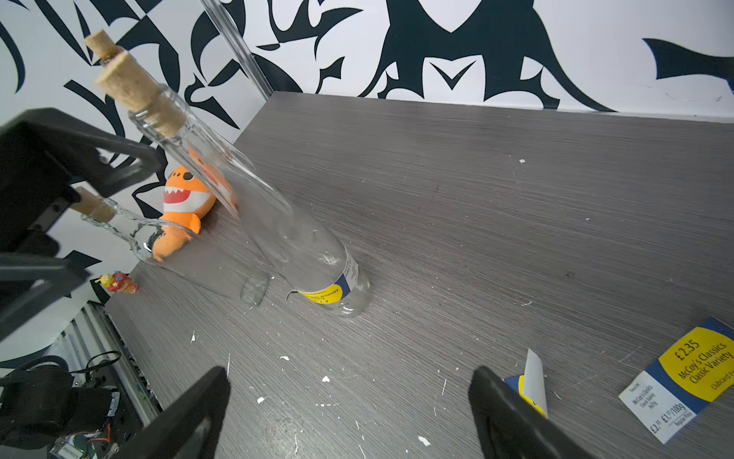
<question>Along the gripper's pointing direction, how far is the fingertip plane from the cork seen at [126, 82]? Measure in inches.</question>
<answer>3.0 inches</answer>
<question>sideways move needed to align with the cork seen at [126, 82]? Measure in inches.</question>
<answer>left: 4.3 inches</answer>
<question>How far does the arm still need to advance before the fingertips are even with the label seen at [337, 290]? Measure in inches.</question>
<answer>6.6 inches</answer>
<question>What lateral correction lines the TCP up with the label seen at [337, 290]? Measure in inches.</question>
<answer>left: 0.8 inches</answer>
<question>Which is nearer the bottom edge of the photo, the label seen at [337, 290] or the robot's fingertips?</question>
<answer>the robot's fingertips</answer>
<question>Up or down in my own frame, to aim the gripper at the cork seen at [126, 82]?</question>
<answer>up</answer>
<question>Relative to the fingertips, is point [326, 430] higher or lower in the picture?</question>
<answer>lower</answer>
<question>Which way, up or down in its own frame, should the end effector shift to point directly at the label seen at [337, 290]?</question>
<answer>down</answer>
